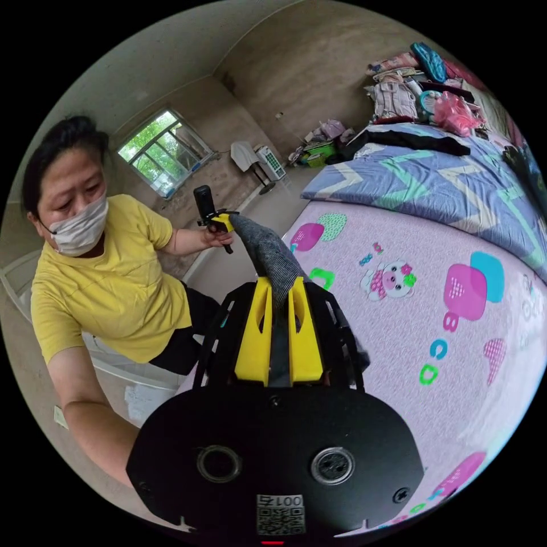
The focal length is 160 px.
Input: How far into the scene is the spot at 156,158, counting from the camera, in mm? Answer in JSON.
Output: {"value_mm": 1806}
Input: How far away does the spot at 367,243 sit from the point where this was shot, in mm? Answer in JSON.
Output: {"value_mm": 441}
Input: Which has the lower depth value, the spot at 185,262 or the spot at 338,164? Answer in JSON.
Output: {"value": "spot at 338,164"}
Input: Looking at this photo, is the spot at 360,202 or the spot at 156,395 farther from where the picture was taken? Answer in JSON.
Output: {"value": "spot at 156,395"}
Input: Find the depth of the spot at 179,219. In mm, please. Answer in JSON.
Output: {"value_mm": 2404}
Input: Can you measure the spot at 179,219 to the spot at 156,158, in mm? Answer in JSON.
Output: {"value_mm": 1244}
